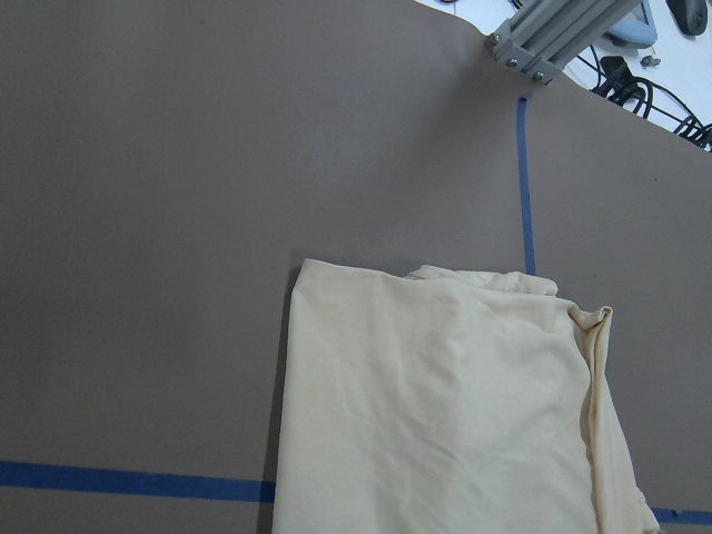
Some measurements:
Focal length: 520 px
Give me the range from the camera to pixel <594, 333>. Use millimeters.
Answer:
399 mm or so.
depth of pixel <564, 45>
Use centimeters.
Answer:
45.4 cm, roughly.
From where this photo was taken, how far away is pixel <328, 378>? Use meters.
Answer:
About 0.301 m from the camera.
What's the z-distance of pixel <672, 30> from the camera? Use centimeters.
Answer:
The depth is 94.5 cm.
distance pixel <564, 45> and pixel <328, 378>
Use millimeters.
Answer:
Estimated: 362 mm.
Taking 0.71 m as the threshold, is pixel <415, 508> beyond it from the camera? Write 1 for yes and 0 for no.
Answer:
0
